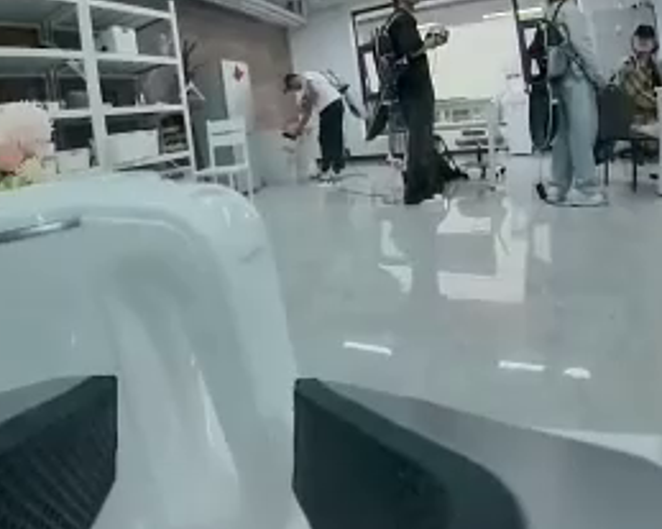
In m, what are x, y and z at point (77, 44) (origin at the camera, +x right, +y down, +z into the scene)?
(-2.144, -1.926, 2.566)

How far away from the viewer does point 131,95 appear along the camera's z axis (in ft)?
10.245

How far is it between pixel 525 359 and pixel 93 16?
341.7 centimetres

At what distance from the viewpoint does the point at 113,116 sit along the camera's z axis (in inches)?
112.47

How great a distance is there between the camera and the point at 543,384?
1158mm

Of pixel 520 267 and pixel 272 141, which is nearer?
pixel 520 267

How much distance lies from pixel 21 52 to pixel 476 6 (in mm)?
5708

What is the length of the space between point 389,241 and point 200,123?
239.1cm

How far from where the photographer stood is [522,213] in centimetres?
283.5

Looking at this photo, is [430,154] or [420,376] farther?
[430,154]

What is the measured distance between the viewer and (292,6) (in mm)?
5037

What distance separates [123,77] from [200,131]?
0.958 m

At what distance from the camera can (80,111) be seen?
6.877ft

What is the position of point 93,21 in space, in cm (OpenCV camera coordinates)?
(-184.1, -197.2, 235.5)

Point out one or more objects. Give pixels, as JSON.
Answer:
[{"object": "white electric kettle", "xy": [60, 310]}]

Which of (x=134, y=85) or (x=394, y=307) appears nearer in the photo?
(x=394, y=307)

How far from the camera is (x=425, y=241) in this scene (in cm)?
246.0

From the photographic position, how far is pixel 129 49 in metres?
2.498
